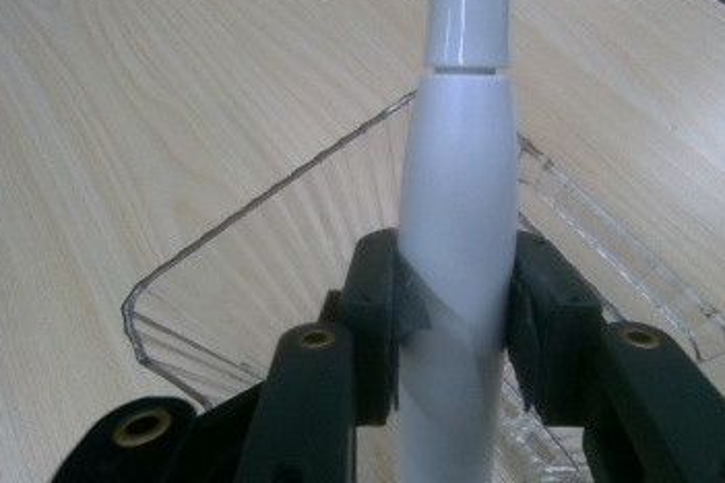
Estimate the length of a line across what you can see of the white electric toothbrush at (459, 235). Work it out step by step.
True size ≈ 2.3 cm
Edge pixels: (399, 233), (514, 237)
Size in the image = √((514 − 399)² + (237 − 233)²) = 115 px
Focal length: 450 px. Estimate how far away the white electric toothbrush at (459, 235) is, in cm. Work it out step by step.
Distance from the camera = focal length × true size ÷ size in the image = 450 × 2.3 ÷ 115 = 9.0 cm
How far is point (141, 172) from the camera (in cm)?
23.8
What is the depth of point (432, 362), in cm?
9.0
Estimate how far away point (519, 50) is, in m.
0.280
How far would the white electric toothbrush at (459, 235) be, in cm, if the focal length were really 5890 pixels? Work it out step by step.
Distance from the camera = focal length × true size ÷ size in the image = 5890 × 2.3 ÷ 115 = 117.8 cm
